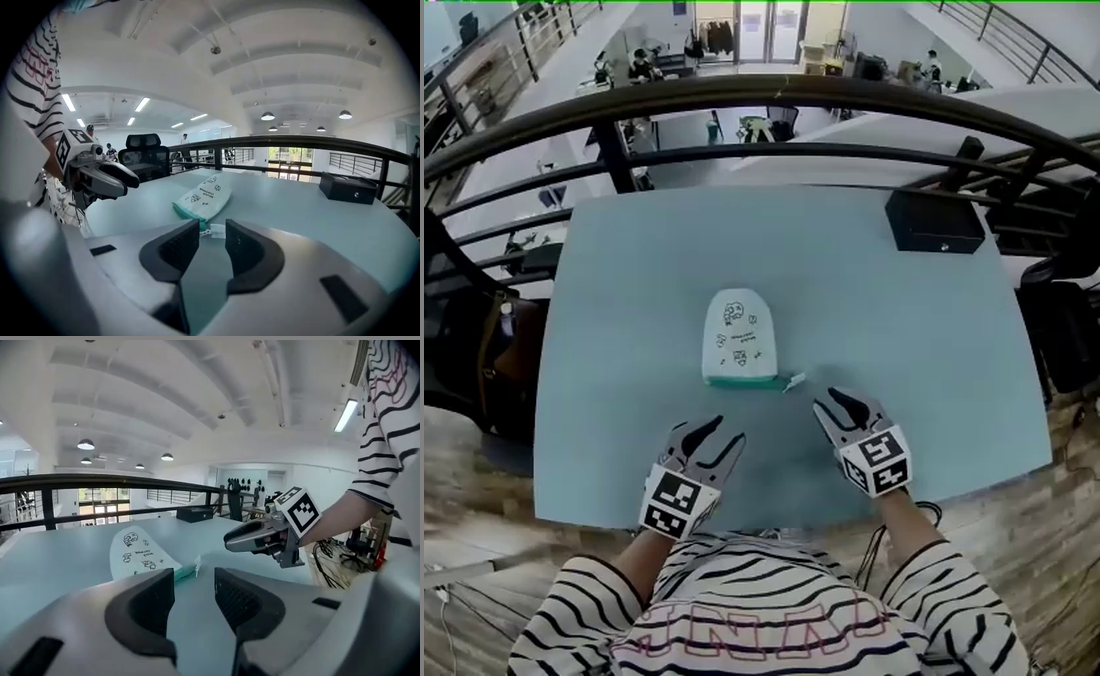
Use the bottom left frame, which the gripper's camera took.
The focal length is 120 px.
1. Is the point at (169, 473) further back in the scene than the pouch at (136, 553)?
Yes
2. Please tell me whether the point at (280, 437) or the point at (169, 447) is farther from the camera.
The point at (169, 447)
3. From the camera, how far is the point at (219, 407) in centimeters?
About 310 cm
